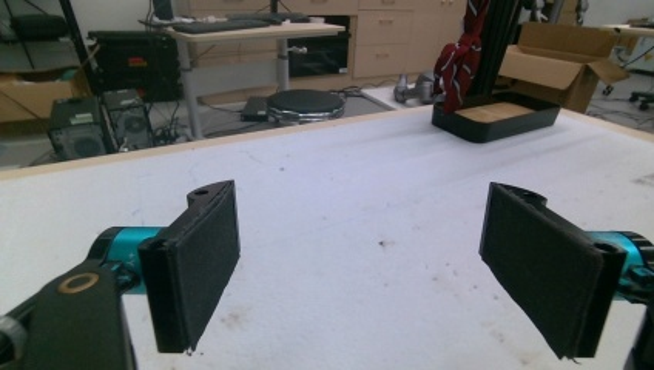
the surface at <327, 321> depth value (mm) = 210
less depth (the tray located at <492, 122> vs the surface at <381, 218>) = surface at <381, 218>
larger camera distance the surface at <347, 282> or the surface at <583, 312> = surface at <347, 282>
